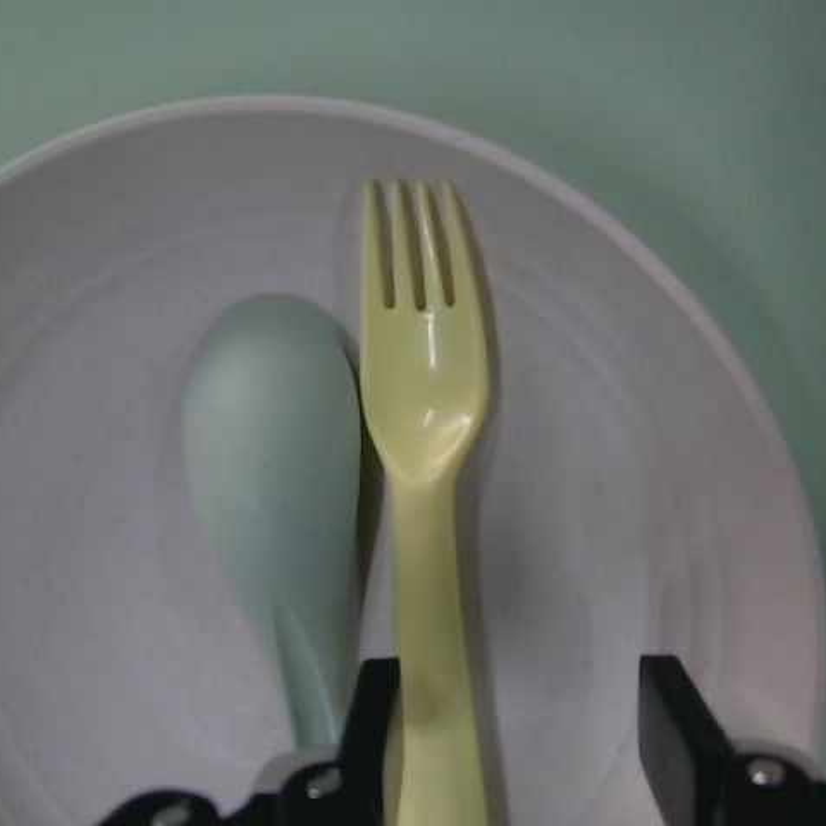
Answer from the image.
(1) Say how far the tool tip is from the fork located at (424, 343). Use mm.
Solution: 75 mm
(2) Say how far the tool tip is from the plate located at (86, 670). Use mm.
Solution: 94 mm
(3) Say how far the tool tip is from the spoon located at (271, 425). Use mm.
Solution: 74 mm
